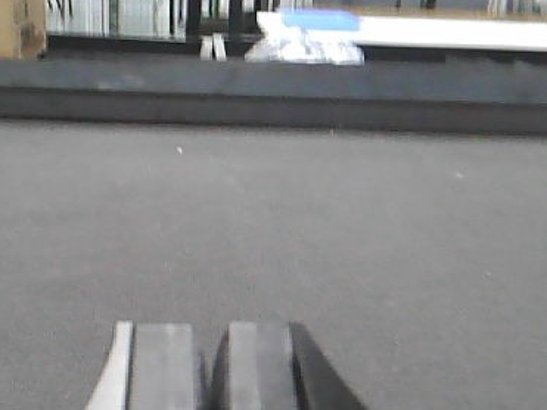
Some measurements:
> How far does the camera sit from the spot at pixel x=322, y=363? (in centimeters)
around 10.8cm
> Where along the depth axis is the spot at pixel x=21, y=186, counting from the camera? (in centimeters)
around 67.5cm
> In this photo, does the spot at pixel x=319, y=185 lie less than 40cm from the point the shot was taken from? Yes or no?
no
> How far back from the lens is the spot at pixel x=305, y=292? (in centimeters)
around 52.6cm
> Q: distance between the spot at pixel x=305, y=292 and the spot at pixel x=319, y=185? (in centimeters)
around 22.9cm
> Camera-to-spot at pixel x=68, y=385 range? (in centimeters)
around 40.1cm
